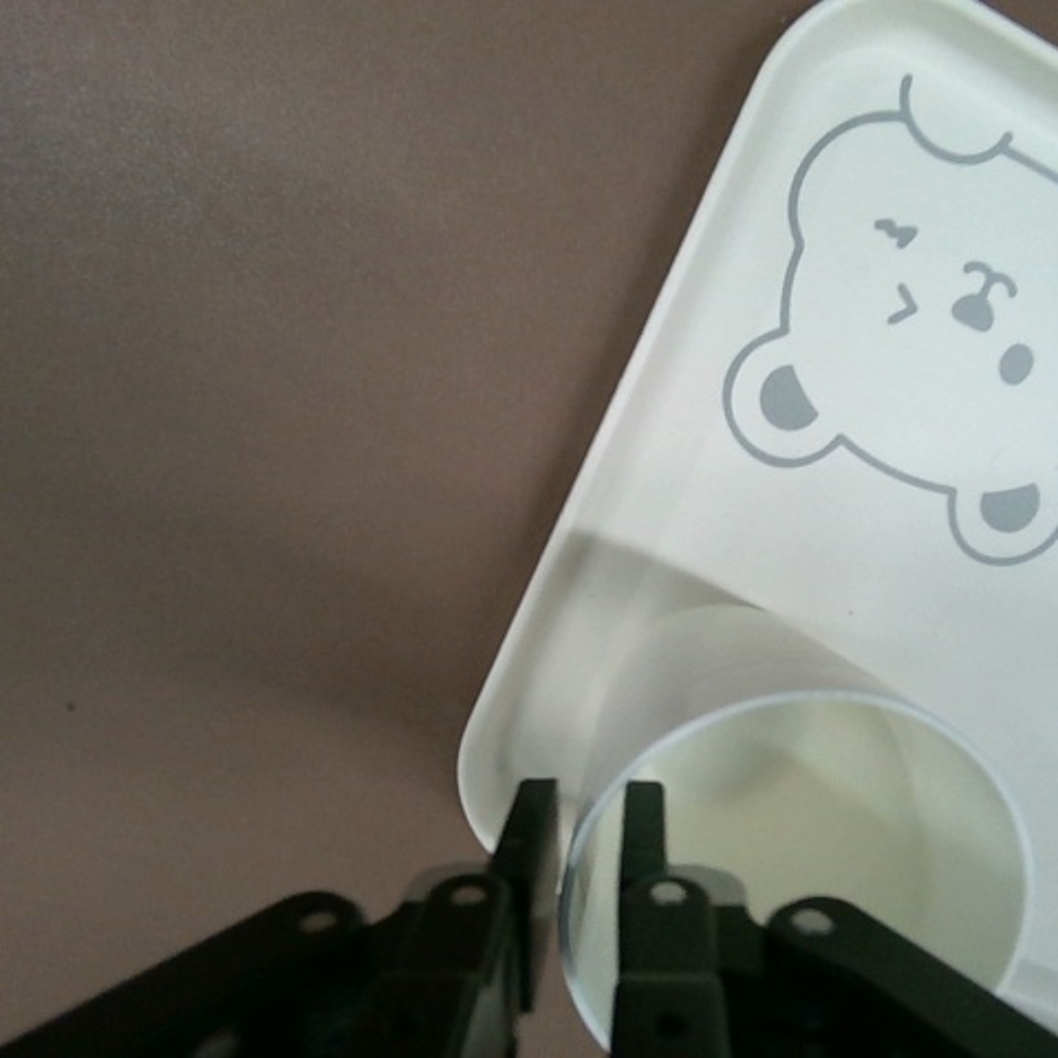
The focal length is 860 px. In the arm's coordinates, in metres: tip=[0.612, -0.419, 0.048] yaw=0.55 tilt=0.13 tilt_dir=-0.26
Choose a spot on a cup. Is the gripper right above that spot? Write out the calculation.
Cup: pixel (807, 781)
Going straight down, the gripper lands at: (588, 861)
Gap right in the picture ≈ 0.055 m
Gap up in the picture ≈ -0.008 m (as if seen from straight overhead; perspective puts the point's pixel above the landing spot)
Picture right, in the arm's axes = (cos(yaw), sin(yaw)) = (cos(0.55), sin(0.55)) = (0.853, 0.523)
Picture up, in the arm's axes = (-sin(yaw), cos(yaw)) = (-0.523, 0.853)
Move = gap right · picture right + gap up · picture up = 0.055 · (0.853, 0.523) + (-0.008) · (-0.523, 0.853) = (0.051, 0.022) m
Goal = tip + move = (0.612, -0.419) + (0.051, 0.022) = (0.663, -0.397) m
Length of the move = √(0.051² + 0.022²) = 0.056 m
Lined up (within 0.02 m)? 0.056 ≥ 0.02, so no
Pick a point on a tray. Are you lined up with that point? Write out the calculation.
Tray: pixel (979, 386)
Going straight down, the gripper lands at: (588, 861)
Gap right in the picture ≈ 0.097 m
Gap up in the picture ≈ 0.088 m
Picture right, in the arm's axes = (cos(yaw), sin(yaw)) = (cos(0.55), sin(0.55)) = (0.853, 0.523)
Picture up, in the arm's axes = (-sin(yaw), cos(yaw)) = (-0.523, 0.853)
Move = gap right · picture right + gap up · picture up = 0.097 · (0.853, 0.523) + 0.088 · (-0.523, 0.853) = (0.037, 0.126) m
Goal = tip + move = (0.612, -0.419) + (0.037, 0.126) = (0.649, -0.293) m
Length of the move = √(0.037² + 0.126²) = 0.131 m
Lined up (within 0.02 m)? 0.131 ≥ 0.02, so no
